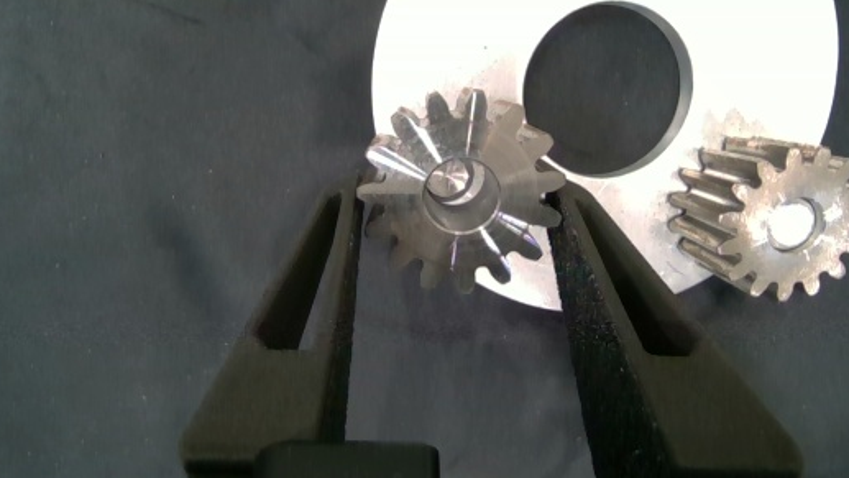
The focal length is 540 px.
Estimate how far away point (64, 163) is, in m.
0.163
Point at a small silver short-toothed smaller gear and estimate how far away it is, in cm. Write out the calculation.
Position in the image: (767, 222)
Edge pixels: (759, 295), (781, 142)
Apparent size = √((781 − 759)² + (295 − 142)²) = 155 px
Physical size ≈ 4.1 cm
Depth = focal length × physical size / apparent size = 540 × 4.1 / 155 = 14.3 cm
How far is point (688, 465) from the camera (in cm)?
6.4
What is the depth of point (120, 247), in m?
0.170
